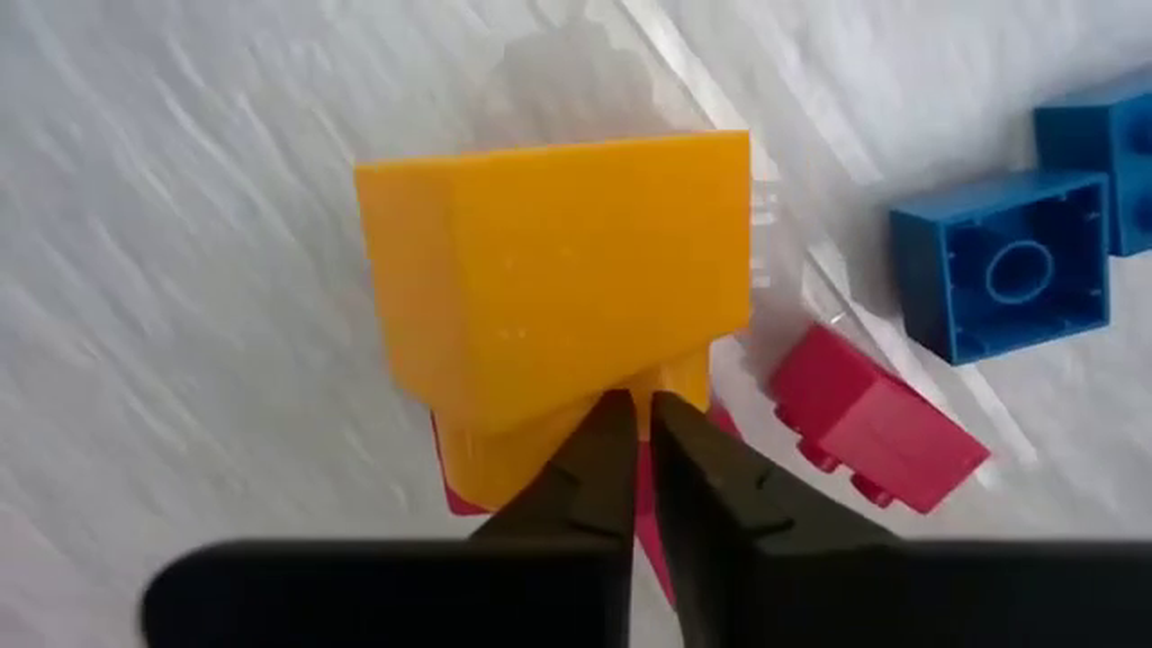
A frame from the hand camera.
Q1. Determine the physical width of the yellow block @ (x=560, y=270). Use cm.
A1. About 3.9 cm

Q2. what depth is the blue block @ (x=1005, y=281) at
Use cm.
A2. About 12.1 cm

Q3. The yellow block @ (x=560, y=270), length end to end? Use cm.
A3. About 6.8 cm

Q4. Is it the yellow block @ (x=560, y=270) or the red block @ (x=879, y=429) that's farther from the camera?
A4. The red block

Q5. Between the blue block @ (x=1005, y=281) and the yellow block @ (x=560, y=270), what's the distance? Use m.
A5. About 0.097 m

